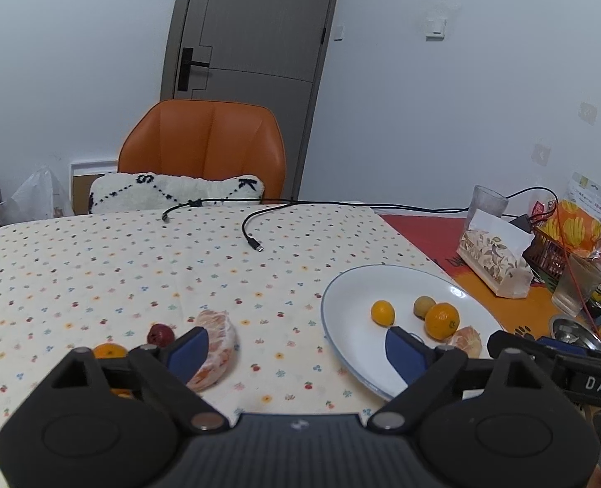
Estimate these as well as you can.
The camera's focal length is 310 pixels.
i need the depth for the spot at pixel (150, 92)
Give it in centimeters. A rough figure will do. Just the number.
132
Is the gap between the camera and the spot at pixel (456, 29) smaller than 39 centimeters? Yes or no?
no
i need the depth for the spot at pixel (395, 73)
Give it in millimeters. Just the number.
1129
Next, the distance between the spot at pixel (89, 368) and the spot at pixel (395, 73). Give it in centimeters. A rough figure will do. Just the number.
139
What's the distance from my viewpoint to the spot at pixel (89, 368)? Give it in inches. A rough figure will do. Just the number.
3
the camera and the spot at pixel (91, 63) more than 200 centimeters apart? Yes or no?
no
